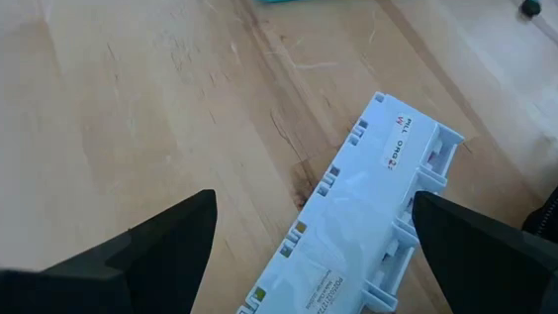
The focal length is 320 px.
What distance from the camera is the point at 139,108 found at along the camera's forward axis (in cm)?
18.4

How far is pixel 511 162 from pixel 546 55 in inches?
4.43

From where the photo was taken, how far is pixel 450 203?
0.302ft

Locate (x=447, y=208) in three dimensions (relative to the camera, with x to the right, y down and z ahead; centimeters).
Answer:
(4.7, 1.4, 8.9)

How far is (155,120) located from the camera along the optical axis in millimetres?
182

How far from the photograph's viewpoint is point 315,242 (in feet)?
0.454

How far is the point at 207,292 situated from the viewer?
150 millimetres

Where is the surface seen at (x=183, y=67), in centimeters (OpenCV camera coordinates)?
(-5.9, -5.5, 19.8)

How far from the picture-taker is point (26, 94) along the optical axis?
17.9 cm

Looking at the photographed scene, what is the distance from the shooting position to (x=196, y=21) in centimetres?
21.5

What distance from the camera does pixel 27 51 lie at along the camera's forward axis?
0.190 m

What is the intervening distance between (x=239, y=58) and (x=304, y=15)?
62mm

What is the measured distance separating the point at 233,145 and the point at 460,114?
0.494 feet

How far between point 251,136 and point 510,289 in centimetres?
14.1

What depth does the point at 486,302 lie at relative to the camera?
73mm

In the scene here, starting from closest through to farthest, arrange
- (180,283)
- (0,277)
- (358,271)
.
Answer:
(0,277), (180,283), (358,271)

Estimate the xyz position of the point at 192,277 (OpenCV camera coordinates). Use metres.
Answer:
(-0.023, 0.032, 0.086)

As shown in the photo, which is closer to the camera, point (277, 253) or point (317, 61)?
point (277, 253)

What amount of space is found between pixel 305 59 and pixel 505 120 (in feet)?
0.465

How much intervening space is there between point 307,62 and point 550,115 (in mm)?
176

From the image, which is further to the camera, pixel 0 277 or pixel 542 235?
pixel 542 235

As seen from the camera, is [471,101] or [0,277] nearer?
[0,277]

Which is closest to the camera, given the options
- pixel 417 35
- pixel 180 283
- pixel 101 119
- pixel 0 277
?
pixel 0 277
